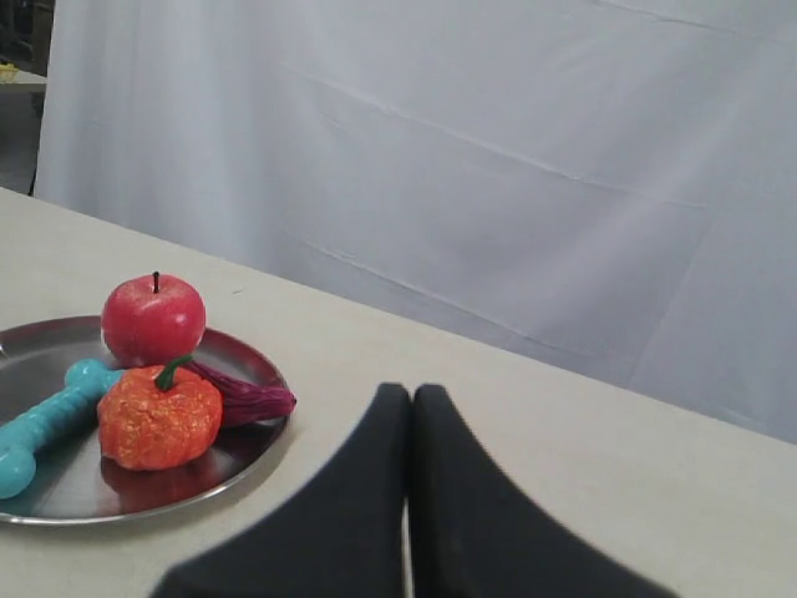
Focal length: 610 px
Along the gripper's forward direction, how far do the fingertips have left to the plate located at (237, 464)? (Unit: centimeters) Just the number. Not visible? Then just say "can't see it".
25.9
